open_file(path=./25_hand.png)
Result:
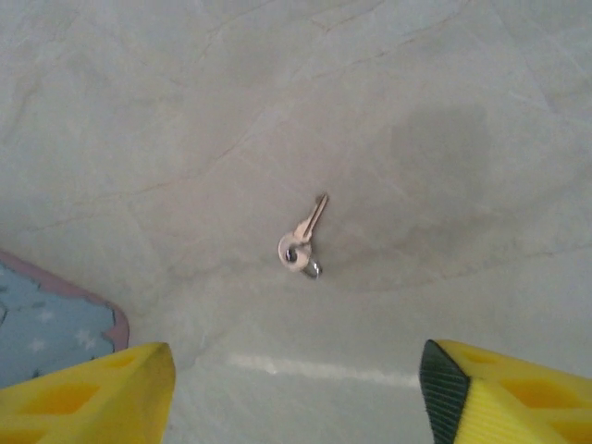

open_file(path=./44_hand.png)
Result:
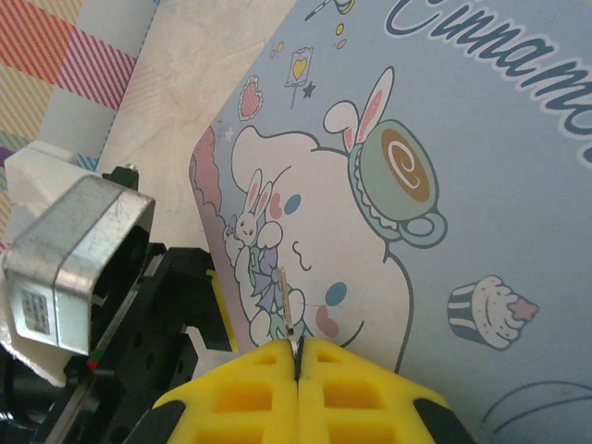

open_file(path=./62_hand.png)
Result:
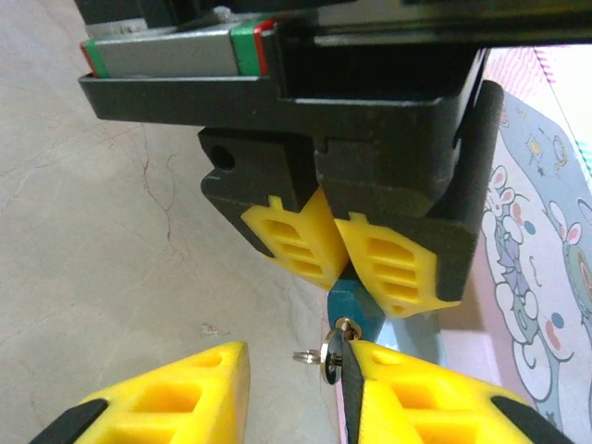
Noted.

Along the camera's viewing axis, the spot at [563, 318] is 130 mm out.
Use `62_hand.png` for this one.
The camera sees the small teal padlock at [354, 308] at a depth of 95 mm.
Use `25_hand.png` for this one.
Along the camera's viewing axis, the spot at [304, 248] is 134 mm out.
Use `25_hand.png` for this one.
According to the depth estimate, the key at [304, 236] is 132 mm from the camera.
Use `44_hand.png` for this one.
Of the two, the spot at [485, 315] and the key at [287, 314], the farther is the key at [287, 314].
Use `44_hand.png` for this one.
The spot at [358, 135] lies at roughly 104 mm from the camera.
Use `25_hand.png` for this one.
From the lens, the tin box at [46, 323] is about 151 mm away.
